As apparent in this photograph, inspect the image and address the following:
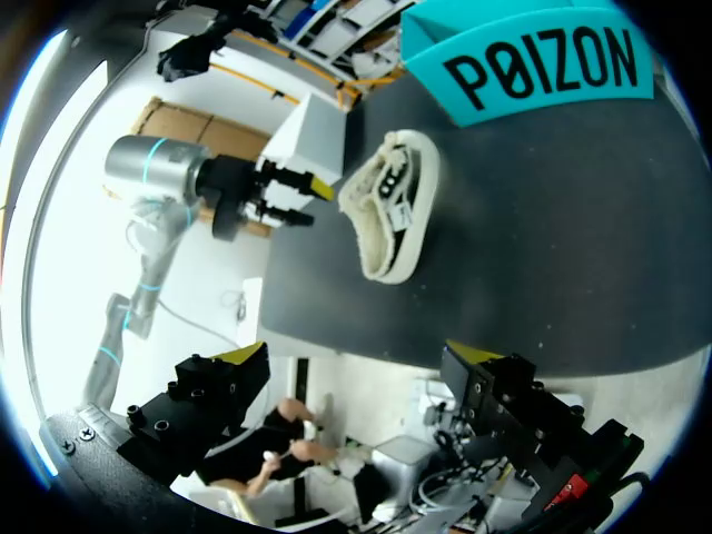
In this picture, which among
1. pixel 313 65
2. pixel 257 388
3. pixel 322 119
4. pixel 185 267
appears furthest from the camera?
pixel 313 65

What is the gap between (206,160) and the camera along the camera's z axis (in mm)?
259

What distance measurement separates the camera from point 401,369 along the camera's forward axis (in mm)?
1154

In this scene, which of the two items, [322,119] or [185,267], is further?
[185,267]

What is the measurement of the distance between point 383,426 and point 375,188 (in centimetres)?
135.1

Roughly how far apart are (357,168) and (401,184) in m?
0.245

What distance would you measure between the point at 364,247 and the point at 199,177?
266 mm

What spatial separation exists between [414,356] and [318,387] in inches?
63.85

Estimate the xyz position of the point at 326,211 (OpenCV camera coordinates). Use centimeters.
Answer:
(-7.7, -12.9, 57.9)

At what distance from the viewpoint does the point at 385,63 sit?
1.709m

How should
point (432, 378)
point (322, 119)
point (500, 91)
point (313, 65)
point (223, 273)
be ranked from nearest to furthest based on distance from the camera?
1. point (500, 91)
2. point (322, 119)
3. point (432, 378)
4. point (223, 273)
5. point (313, 65)

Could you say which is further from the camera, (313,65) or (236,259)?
(313,65)

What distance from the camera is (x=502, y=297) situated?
0.769 feet

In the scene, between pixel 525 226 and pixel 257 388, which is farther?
pixel 525 226

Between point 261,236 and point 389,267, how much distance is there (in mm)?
1480

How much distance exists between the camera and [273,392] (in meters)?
1.595

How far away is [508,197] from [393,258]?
0.596ft

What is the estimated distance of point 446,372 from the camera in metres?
0.099

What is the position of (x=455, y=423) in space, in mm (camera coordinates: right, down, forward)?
(390, 636, 718)

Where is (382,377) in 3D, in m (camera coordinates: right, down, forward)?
(0.142, 0.657, 1.239)

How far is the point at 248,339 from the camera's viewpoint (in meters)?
1.236

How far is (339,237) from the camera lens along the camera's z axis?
0.507 m

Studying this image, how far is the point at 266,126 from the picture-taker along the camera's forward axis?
5.819ft
